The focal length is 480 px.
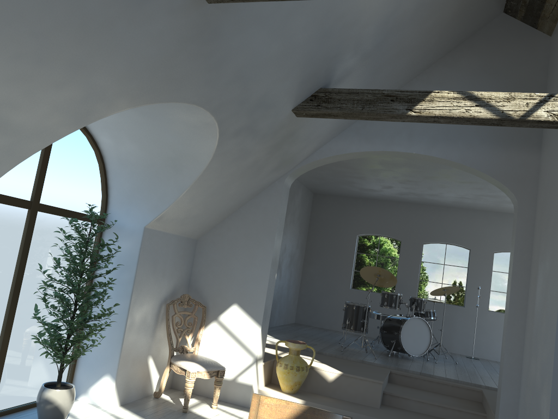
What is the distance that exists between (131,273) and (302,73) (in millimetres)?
2602

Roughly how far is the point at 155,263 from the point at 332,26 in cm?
303

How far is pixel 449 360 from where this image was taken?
837 centimetres

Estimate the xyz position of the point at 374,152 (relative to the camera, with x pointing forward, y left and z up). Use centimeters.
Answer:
(562, -111, 66)

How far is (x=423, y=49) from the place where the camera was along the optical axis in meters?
5.06

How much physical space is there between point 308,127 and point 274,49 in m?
1.55

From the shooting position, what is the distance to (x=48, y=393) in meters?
4.08

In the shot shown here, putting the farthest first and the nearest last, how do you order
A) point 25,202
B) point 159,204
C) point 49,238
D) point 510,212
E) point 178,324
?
point 510,212
point 178,324
point 159,204
point 49,238
point 25,202

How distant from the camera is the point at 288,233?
963cm

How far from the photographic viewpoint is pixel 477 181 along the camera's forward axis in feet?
25.2

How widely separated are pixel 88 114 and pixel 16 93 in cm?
50

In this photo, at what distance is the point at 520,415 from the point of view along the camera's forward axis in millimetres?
4596

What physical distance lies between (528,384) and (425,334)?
11.6ft

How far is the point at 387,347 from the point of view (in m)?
8.13

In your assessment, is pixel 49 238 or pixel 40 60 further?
pixel 49 238

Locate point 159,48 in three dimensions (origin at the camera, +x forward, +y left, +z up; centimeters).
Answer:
(301, 74, 100)

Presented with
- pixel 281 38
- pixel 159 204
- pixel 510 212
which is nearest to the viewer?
pixel 281 38

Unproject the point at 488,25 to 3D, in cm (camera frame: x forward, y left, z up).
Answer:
(541, -235, 206)

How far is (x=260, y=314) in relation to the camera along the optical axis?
18.6ft

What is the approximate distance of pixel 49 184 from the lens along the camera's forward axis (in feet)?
14.4

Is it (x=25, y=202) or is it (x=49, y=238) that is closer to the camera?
(x=25, y=202)

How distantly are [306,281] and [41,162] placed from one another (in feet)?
24.2
